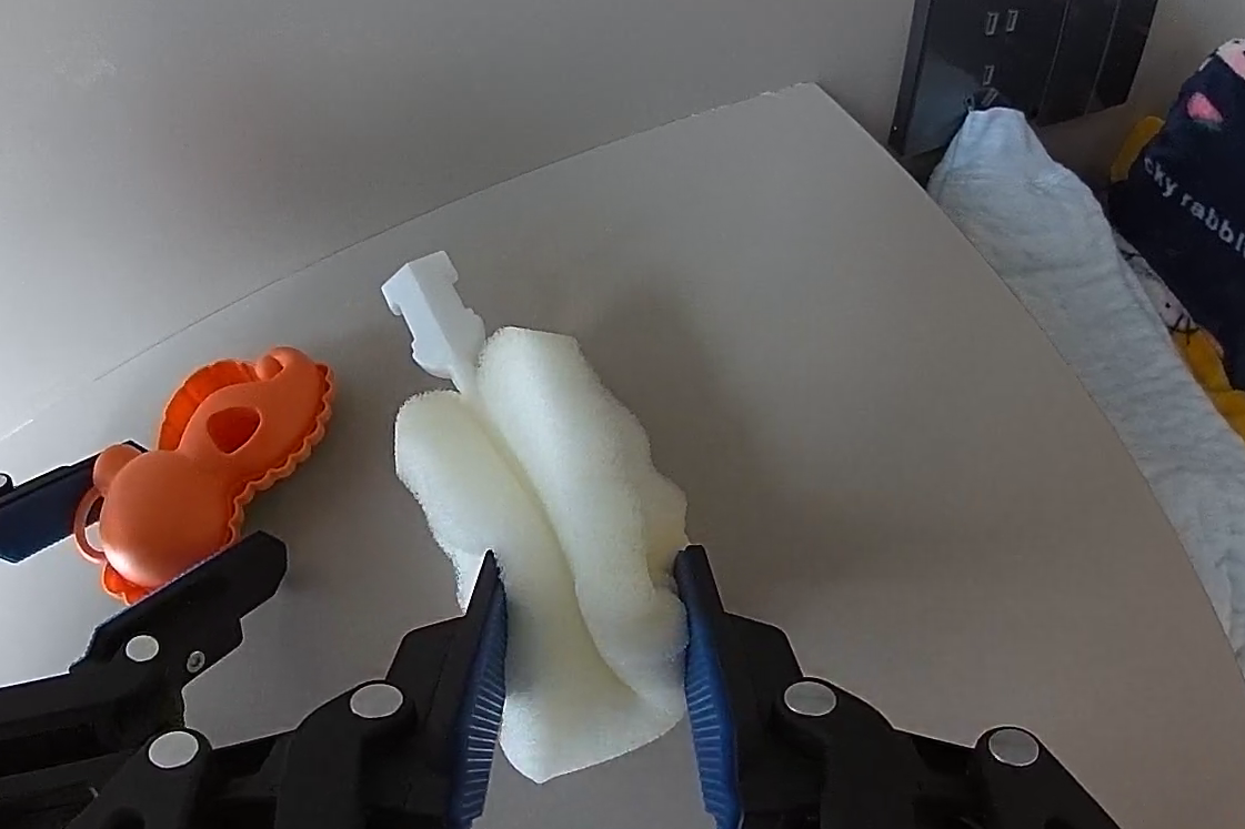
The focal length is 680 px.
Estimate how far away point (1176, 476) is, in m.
0.156
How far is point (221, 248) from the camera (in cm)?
17.9
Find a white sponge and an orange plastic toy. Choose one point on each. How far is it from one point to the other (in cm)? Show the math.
White sponge: at (524, 464), depth: about 12.1 cm
Orange plastic toy: at (240, 424), depth: about 15.0 cm
Gap across the image: about 7.4 cm
Depth gap = 15.0 - 12.1 = 2.9 cm
Total distance = sqrt(gap across the image^2 + depth gap^2) = sqrt(7.4^2 + 2.9^2) = 7.9 cm
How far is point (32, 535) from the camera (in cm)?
13.0
